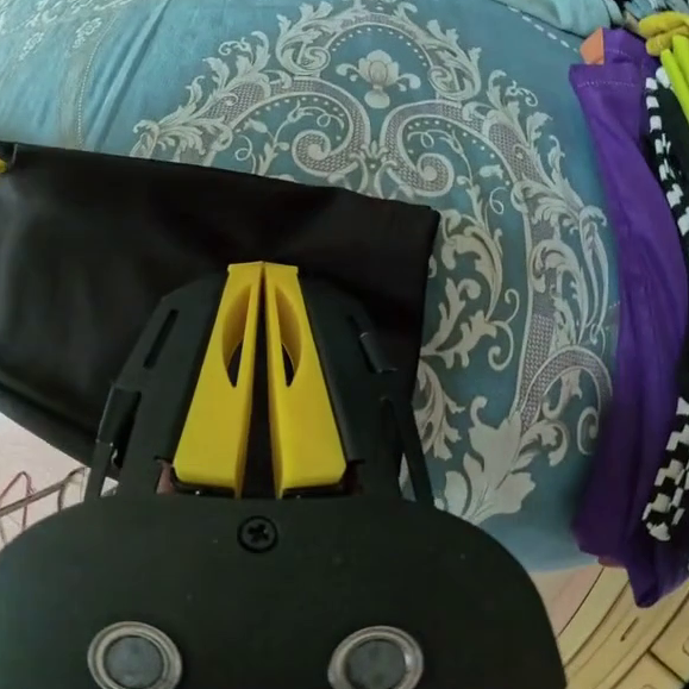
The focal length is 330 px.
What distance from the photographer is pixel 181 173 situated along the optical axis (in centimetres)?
20.9

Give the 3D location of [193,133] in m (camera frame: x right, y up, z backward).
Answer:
(-0.126, 0.182, -0.232)

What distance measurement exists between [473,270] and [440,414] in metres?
0.105

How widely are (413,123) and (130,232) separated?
25.2 cm

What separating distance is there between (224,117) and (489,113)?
0.787 feet

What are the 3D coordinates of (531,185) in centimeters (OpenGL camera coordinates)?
(16.7, 12.4, -24.9)

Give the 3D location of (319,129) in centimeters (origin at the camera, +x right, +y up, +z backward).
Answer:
(-1.3, 17.3, -23.8)

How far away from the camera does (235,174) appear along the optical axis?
0.218 meters

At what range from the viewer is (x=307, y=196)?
22.3cm

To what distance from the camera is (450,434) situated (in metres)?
0.238

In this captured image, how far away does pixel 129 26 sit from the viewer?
0.227 metres

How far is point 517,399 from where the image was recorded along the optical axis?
0.242 meters

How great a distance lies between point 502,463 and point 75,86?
57.1 cm

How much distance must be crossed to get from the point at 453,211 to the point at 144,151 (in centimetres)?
27.3

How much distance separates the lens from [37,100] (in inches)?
8.65

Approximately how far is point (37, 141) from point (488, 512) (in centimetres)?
57.2

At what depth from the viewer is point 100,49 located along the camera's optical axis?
0.738 feet

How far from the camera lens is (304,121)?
237 millimetres
